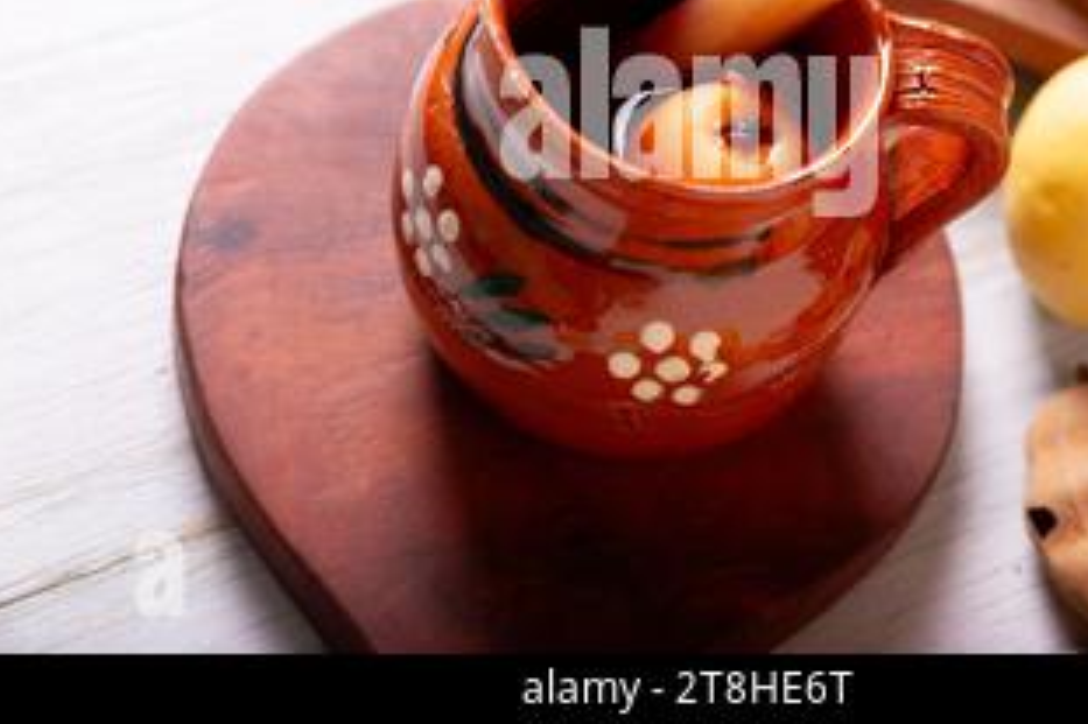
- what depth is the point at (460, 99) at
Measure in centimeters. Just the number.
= 54.3
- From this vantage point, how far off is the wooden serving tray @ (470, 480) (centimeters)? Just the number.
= 58.7
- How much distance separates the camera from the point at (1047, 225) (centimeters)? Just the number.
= 63.0
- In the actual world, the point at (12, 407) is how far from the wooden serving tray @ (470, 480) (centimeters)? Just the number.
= 9.8
